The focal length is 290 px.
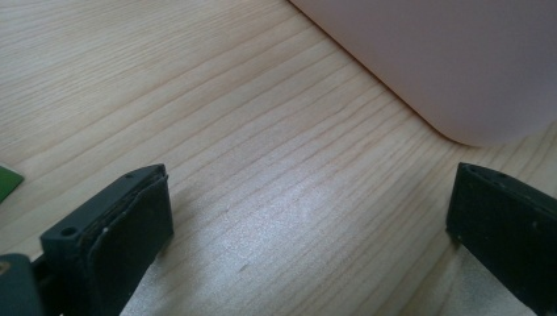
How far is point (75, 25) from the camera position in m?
0.149

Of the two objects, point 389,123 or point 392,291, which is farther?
point 389,123

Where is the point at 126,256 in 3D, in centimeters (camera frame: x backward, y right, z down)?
(-6.7, -3.6, 2.3)

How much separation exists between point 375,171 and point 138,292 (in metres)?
0.099

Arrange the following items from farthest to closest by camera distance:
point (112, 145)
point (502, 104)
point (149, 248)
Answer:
point (112, 145) → point (502, 104) → point (149, 248)

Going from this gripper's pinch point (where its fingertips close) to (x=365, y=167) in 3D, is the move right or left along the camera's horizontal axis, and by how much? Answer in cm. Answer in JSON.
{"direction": "right", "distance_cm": 2.7}

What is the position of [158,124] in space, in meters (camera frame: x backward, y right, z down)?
(-0.125, -0.053, -0.015)

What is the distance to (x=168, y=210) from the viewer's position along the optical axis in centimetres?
8.6

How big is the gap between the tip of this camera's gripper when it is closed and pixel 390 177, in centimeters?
3.7

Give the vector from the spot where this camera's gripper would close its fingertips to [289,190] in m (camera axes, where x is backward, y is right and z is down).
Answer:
(-0.001, -0.005, 0.005)

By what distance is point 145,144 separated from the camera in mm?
122

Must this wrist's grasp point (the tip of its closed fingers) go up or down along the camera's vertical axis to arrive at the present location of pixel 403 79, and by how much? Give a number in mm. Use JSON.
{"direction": "up", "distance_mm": 42}

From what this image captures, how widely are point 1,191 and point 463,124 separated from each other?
181 millimetres

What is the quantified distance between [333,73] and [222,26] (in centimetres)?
6.4

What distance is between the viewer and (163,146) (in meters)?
0.122

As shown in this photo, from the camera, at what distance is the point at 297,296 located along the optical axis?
9.8cm

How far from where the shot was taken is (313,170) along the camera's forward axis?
0.118 meters

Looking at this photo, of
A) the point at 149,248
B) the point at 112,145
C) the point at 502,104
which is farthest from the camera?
the point at 112,145

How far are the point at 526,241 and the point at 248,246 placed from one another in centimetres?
8.0

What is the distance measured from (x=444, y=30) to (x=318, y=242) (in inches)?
3.39

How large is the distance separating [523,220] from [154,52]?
0.518ft

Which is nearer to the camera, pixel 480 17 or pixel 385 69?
pixel 480 17

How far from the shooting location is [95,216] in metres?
0.059

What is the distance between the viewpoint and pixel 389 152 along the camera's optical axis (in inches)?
4.83

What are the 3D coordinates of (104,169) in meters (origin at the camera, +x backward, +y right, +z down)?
(-0.117, -0.072, 0.005)

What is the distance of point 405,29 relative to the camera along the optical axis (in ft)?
0.357
